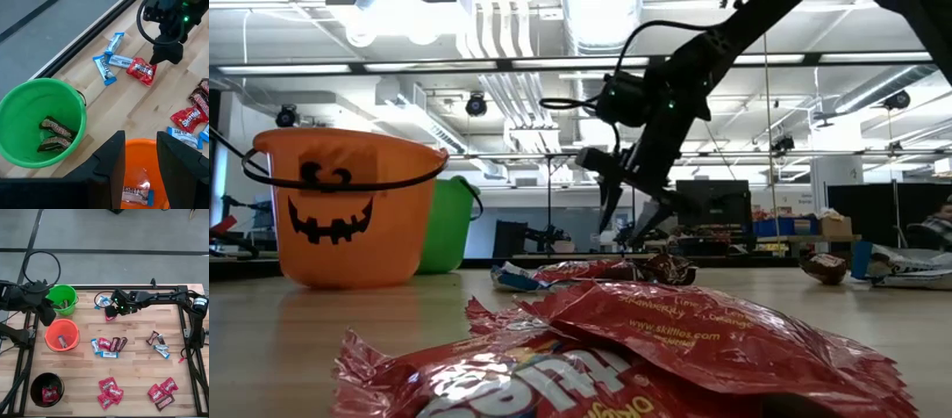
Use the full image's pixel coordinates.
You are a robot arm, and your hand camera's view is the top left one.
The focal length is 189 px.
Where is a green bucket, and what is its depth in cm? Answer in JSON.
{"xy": [36, 125], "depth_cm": 44.3}
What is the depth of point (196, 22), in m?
0.377
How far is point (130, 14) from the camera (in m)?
0.601
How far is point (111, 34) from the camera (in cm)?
57.1
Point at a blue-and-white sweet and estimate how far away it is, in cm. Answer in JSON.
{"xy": [137, 194], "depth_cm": 40.9}
